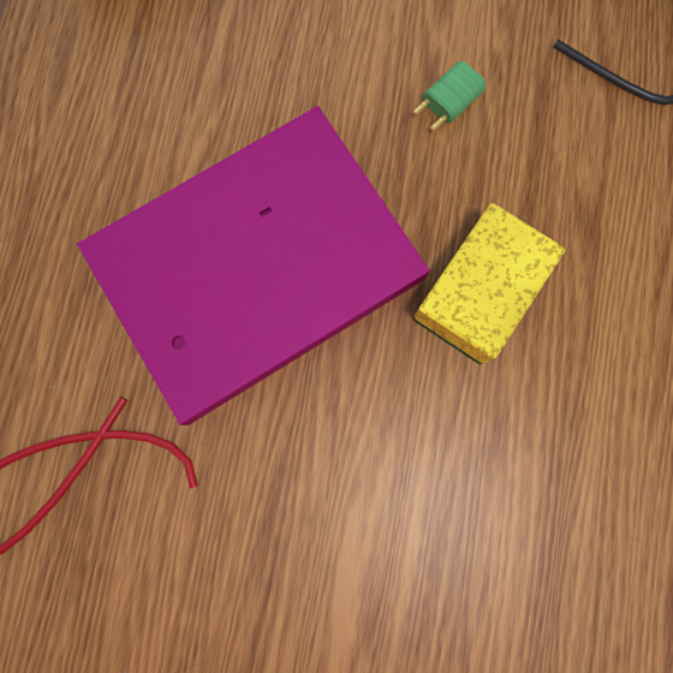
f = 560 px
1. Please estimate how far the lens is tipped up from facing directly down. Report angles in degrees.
10
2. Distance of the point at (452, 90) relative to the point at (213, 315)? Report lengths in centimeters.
25.4
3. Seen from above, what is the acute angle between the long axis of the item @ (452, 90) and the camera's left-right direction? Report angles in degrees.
45
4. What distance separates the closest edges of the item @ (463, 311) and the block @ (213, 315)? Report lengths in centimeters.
0.9
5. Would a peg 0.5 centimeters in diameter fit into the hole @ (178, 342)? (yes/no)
Yes
